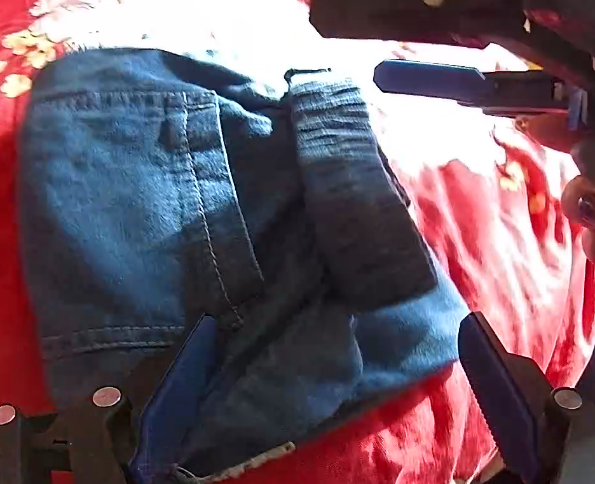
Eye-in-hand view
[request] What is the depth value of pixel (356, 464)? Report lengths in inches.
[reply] About 6.0 in from the camera.
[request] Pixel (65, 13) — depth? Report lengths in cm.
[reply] Its depth is about 23.2 cm.
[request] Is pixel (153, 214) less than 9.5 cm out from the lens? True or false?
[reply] false
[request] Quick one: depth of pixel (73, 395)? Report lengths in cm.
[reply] Pixel (73, 395) sits about 10.2 cm away.
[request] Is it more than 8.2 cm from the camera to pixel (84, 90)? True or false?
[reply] true
